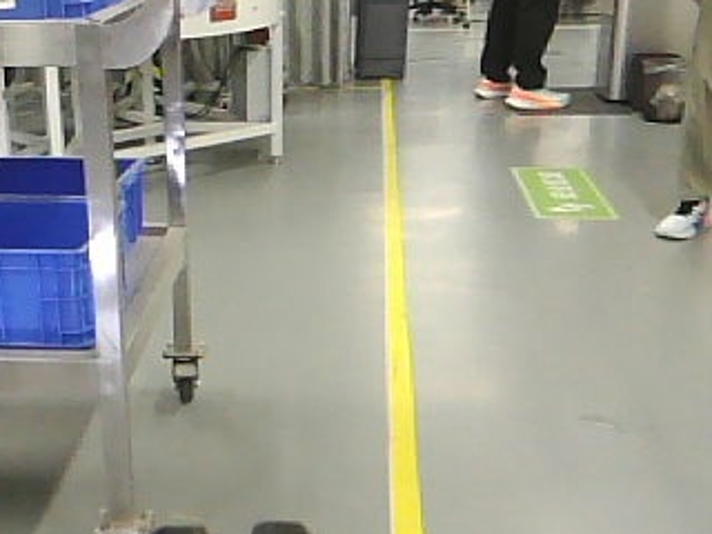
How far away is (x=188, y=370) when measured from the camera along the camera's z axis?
2243mm

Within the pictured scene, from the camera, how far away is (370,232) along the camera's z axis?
12.169ft

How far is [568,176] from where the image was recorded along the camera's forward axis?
4.467 m

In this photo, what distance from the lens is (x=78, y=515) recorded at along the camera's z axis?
178.4 cm

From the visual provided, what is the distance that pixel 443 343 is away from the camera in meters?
2.759

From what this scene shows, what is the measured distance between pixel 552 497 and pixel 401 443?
1.079ft

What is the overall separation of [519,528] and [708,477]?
435mm

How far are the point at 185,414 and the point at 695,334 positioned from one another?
53.69 inches

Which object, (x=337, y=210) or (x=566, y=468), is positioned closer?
(x=566, y=468)

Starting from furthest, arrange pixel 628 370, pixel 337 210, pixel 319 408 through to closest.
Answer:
1. pixel 337 210
2. pixel 628 370
3. pixel 319 408

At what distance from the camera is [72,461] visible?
195.8cm

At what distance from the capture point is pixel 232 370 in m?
2.577

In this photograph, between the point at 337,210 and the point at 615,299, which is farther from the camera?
the point at 337,210

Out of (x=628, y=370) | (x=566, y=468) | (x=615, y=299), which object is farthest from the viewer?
(x=615, y=299)

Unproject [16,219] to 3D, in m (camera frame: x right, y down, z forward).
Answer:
(-0.560, -0.081, 1.782)

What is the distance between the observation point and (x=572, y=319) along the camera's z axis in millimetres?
2957

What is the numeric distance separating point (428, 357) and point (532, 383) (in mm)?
266

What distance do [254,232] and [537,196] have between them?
3.627ft

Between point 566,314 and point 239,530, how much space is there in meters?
1.374

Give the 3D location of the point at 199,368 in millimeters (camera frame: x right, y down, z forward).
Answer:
(-331, 215, 2310)

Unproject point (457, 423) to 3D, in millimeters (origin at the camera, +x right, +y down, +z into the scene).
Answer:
(209, 328, 2322)

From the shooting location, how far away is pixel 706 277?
3.326 metres
